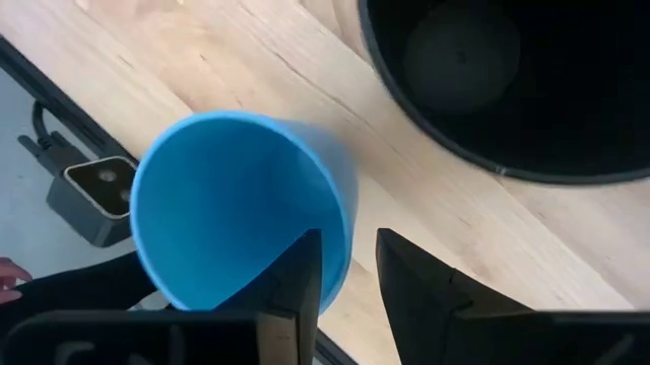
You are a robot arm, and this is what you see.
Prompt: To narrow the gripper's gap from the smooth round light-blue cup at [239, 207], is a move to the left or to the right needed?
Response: Left

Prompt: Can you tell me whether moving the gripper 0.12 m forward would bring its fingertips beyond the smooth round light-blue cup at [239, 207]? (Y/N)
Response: Y

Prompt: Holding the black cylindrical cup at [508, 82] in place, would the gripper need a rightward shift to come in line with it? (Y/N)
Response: Y

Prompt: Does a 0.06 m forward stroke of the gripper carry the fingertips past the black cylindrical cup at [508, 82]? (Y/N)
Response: N

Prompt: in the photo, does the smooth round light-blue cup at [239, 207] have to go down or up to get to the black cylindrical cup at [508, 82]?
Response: Up

